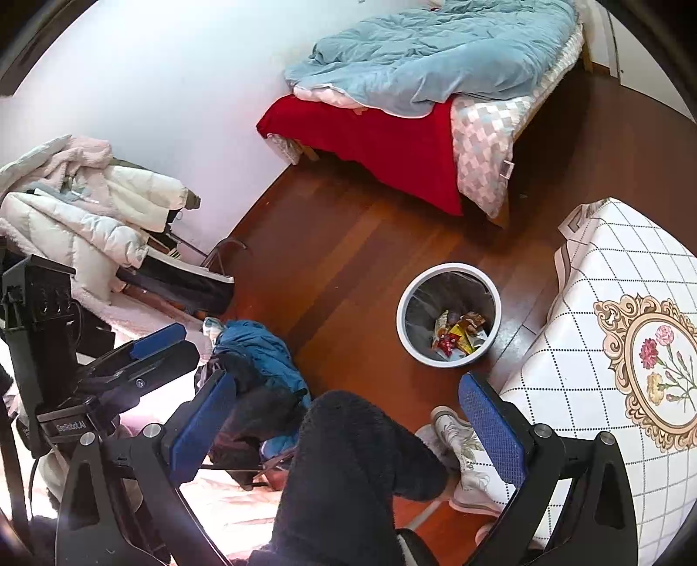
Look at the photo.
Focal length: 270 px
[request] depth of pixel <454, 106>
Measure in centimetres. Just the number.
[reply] 53.9
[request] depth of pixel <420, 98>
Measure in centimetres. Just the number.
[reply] 55.1
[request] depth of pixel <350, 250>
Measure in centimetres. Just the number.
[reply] 118.6
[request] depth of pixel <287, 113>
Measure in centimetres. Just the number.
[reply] 123.4
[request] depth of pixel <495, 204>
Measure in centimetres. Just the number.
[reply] 66.2
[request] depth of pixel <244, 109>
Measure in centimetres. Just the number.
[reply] 133.1
